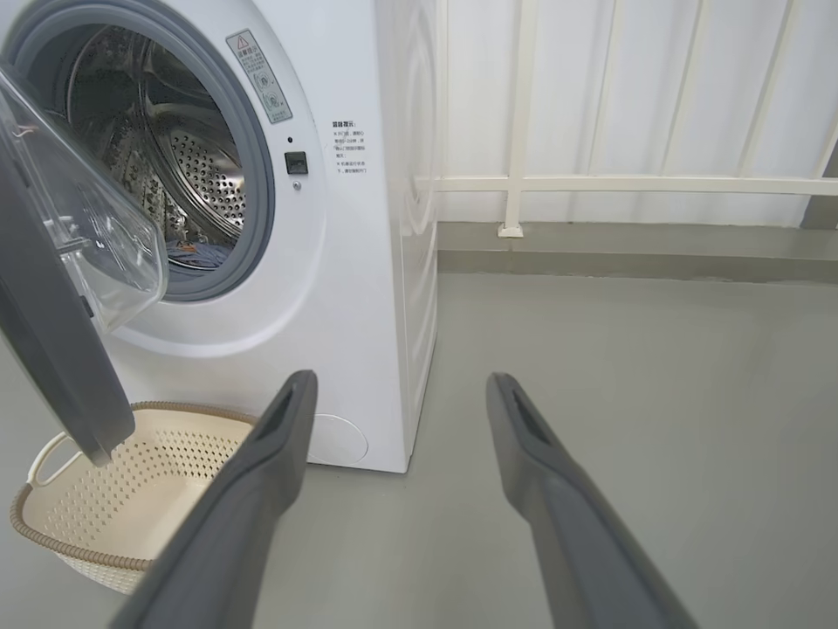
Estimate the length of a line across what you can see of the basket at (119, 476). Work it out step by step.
Physical span ≈ 21.8 cm
Edge pixels: (60, 557), (173, 403)
Span in the image = √((173 - 60)² + (557 - 403)²) = 191 px
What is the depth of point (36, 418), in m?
0.775
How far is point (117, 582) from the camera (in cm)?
41.6
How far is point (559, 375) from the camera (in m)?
0.781
